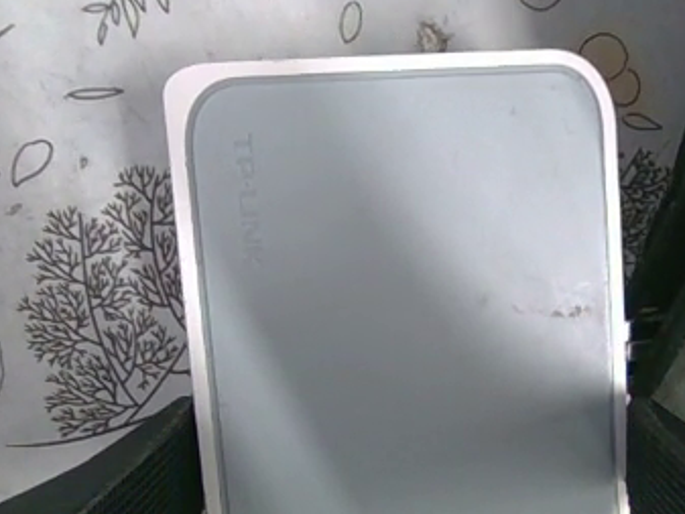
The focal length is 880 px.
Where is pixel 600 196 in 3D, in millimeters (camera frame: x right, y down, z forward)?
(42, -10, 138)

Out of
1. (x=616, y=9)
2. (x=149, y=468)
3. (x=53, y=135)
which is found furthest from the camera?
(x=616, y=9)

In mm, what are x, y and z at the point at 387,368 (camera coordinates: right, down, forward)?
(7, 17, 136)

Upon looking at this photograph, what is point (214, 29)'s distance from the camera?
15.4 cm

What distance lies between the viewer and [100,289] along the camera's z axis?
0.496 ft

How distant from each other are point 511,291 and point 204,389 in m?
0.050

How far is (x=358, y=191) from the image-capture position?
0.134m

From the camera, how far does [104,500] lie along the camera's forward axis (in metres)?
0.100

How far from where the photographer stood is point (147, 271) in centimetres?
15.3

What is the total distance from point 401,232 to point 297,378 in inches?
1.08

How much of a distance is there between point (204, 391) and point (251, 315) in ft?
0.044

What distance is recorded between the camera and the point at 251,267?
5.22 inches

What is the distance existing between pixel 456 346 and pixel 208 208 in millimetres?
43

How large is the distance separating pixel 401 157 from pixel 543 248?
1.06 inches

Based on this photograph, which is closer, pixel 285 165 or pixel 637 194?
pixel 285 165

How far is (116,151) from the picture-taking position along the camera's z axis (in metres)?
0.151

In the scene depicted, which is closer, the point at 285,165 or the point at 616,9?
the point at 285,165

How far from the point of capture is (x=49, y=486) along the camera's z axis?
4.18 inches

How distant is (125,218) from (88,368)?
2.6cm

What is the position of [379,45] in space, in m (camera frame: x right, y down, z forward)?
(0.007, -0.039, 0.162)

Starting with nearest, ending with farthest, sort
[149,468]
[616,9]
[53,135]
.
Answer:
[149,468]
[53,135]
[616,9]

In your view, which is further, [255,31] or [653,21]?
[653,21]

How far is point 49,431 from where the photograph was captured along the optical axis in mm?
150
